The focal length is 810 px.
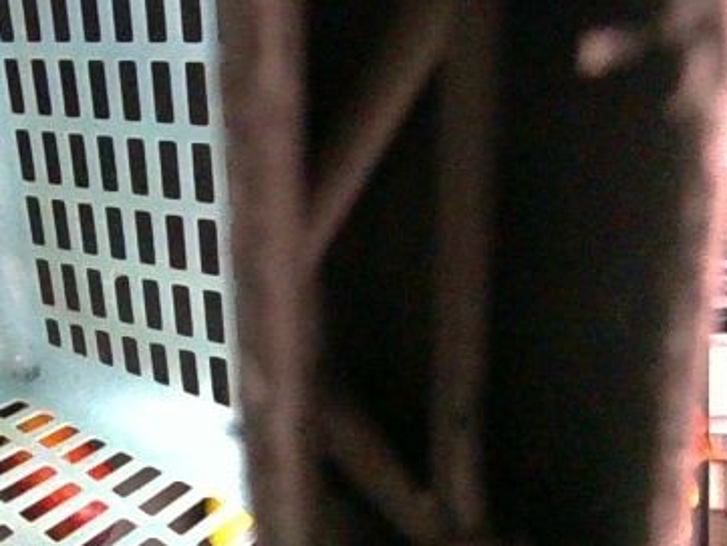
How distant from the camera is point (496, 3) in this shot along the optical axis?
8.0 centimetres

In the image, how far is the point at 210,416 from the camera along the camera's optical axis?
30.0 cm

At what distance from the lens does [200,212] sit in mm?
280

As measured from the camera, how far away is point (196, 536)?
27.1 centimetres

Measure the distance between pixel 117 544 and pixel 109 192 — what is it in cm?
12.7

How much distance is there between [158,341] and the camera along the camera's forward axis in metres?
0.306

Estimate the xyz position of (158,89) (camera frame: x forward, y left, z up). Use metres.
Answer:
(0.273, 0.070, 0.062)

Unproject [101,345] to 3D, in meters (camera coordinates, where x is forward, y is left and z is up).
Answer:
(0.320, 0.106, -0.029)

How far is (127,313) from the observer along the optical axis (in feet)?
1.017

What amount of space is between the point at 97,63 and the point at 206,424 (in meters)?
0.137

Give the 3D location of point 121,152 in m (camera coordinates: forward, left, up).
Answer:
(0.288, 0.087, 0.044)

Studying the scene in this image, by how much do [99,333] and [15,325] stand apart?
47 millimetres

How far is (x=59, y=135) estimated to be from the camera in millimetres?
300

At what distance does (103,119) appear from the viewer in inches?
11.32

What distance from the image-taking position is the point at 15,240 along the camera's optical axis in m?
0.327

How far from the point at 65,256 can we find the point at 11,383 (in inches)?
2.52
